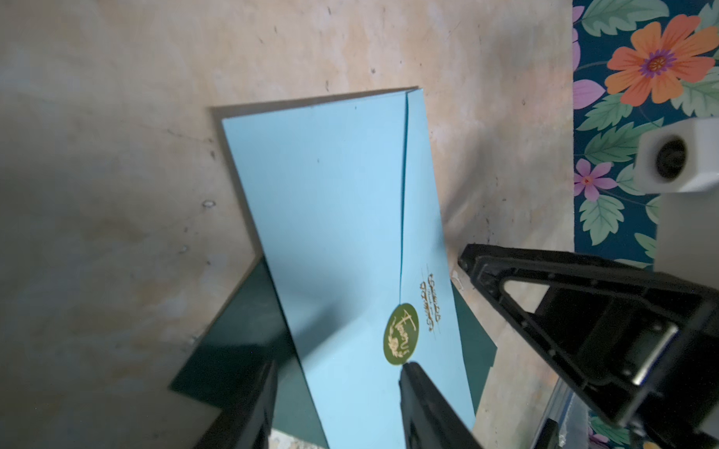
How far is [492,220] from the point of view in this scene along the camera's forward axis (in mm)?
214

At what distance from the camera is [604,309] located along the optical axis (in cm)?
13.2

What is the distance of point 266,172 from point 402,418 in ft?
0.303

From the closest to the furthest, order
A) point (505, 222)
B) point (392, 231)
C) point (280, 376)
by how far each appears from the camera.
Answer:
point (280, 376) < point (392, 231) < point (505, 222)

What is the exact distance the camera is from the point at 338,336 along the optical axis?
0.368 feet

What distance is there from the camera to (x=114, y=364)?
6.5 cm

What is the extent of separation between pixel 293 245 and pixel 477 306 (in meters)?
0.165

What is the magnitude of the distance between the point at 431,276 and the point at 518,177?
152mm

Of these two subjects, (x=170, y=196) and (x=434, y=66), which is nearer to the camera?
(x=170, y=196)

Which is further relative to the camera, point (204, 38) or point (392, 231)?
point (392, 231)

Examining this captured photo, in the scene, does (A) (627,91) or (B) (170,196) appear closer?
(B) (170,196)

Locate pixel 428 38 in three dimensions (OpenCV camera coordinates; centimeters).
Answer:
(3.8, -9.8, 15.0)

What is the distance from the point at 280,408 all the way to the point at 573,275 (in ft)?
0.481

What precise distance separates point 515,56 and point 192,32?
25.3cm

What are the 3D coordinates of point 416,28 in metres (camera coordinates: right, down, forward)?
(0.030, -0.098, 0.143)

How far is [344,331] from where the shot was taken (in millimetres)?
114

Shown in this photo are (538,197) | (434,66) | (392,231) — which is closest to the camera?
(392,231)

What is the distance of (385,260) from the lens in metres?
0.129

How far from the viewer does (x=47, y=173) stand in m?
0.056

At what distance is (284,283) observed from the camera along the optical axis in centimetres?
9.4

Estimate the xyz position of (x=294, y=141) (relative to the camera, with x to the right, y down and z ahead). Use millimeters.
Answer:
(-24, -28, 94)

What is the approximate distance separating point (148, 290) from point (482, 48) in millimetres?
233

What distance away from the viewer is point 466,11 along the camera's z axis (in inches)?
6.93
